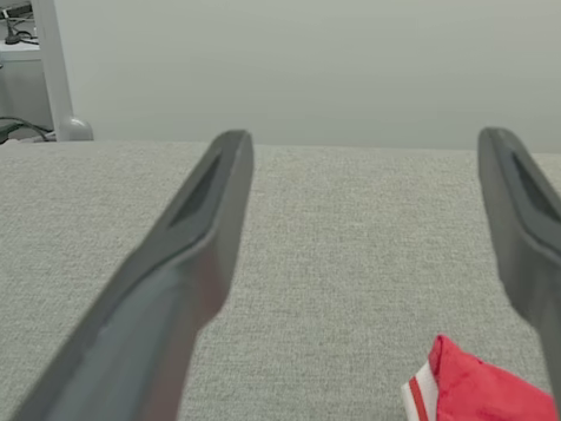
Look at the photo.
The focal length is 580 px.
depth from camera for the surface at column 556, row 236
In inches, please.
Estimated at 3.1 in.
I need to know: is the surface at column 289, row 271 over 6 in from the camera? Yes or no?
yes
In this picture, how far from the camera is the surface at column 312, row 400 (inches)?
That's 11.2 in.
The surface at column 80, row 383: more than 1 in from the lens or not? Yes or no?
yes
